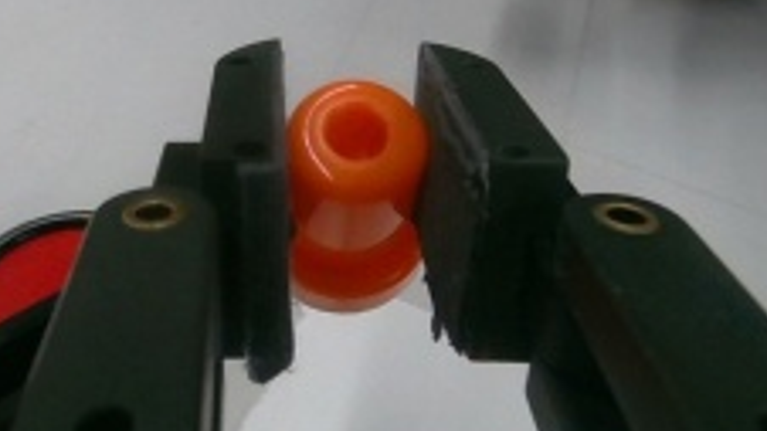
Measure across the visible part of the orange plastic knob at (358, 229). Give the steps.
Physical span ≈ 3.3 cm
Edges: (358, 83), (358, 310)
Span in pixels = 310 − 83 = 227 px
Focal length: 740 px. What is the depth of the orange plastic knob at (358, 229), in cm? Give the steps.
Depth = focal length × physical span / span in pixels = 740 × 3.3 / 227 = 10.8 cm
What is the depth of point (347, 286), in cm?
10.7
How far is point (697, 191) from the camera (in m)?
0.273
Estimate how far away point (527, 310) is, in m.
0.087
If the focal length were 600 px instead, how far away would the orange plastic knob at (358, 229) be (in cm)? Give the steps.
Depth = focal length × physical span / span in pixels = 600 × 3.3 / 227 = 8.7 cm
